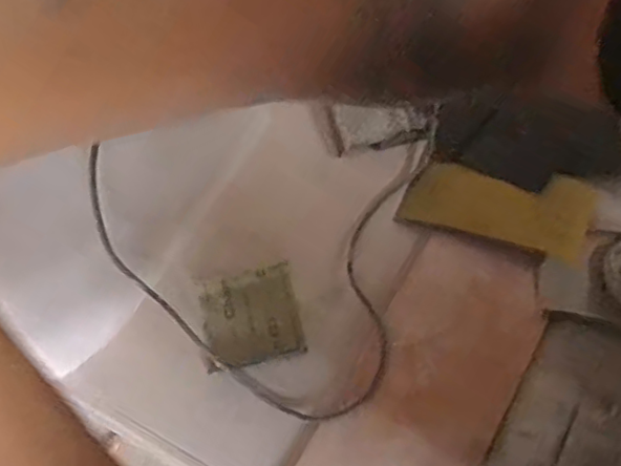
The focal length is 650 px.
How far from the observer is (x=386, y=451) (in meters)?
0.679

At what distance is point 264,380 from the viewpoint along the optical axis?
71.2cm

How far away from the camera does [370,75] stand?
32.8 cm

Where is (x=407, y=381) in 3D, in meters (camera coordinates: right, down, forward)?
(0.107, 0.163, 0.720)

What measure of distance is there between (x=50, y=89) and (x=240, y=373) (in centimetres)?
51.0

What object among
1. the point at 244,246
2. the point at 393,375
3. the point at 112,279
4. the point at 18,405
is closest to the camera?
the point at 18,405

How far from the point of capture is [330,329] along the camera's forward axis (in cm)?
73.7

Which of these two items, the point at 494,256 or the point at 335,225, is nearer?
the point at 494,256

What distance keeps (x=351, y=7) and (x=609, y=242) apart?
0.573 m

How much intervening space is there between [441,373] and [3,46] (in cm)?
59.7

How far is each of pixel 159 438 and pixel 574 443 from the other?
0.439 meters

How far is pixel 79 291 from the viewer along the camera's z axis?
2.048 feet

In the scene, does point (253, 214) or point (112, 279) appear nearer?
point (112, 279)

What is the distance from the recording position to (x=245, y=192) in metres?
0.850

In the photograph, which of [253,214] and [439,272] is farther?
[253,214]

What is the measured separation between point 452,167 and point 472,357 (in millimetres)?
254

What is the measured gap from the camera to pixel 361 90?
32.7 cm

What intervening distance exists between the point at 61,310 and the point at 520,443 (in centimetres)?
49.1

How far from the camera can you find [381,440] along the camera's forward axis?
685 mm

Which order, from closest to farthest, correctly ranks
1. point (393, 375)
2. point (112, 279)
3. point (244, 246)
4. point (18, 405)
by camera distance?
point (18, 405) < point (112, 279) < point (393, 375) < point (244, 246)

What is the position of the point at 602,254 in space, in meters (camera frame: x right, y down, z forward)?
(0.336, 0.025, 0.753)

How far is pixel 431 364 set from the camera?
0.729m

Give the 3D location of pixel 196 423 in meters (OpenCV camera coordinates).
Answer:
(-0.121, 0.203, 0.696)
